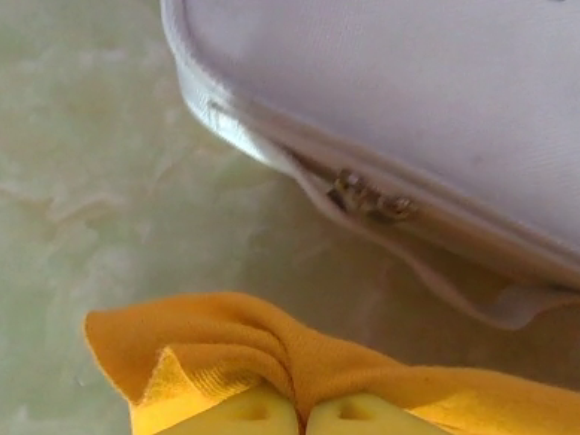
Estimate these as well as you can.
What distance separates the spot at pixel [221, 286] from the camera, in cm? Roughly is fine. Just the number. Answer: 26
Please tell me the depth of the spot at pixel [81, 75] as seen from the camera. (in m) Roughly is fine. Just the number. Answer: 0.26
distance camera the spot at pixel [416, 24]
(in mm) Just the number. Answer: 183
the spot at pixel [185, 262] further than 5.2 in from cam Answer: Yes.
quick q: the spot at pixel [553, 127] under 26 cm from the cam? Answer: Yes.
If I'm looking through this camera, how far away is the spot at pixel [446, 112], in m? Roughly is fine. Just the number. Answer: 0.18
